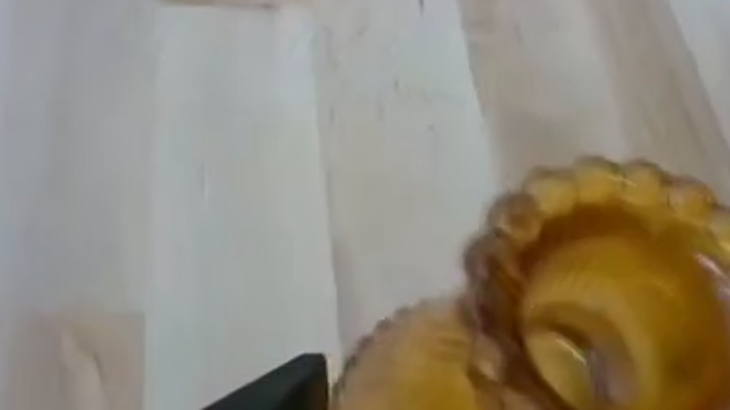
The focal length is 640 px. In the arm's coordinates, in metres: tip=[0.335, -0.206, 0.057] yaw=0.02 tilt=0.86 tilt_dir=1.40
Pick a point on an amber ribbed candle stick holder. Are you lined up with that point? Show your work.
Amber ribbed candle stick holder: at (607, 363)
Where the gripper would land if it went straight down: (511, 381)
Offset right in the picture ≈ 0.000 m
Offset up in the picture ≈ -0.010 m, ignoring height (the point only appears above the landing spot because of the viewpoint)
Picture right, in the arm's axes = (cos(yaw), sin(yaw)) = (cos(0.02), sin(0.02)) = (1.000, 0.020)
Picture up, in the arm's axes = (-sin(yaw), cos(yaw)) = (-0.020, 1.000)
Move = offset right × picture right + offset up × picture up = 0.000 × (1.000, 0.020) + (-0.010) × (-0.020, 1.000) = (0.000, -0.010) m
New position = tip + move = (0.335, -0.206) + (0.000, -0.010) = (0.335, -0.216) m
Length of the move = √(0.000² + (-0.010)²) = 0.010 m
Lined up (within 0.02 m)? 0.010 < 0.02, so yes
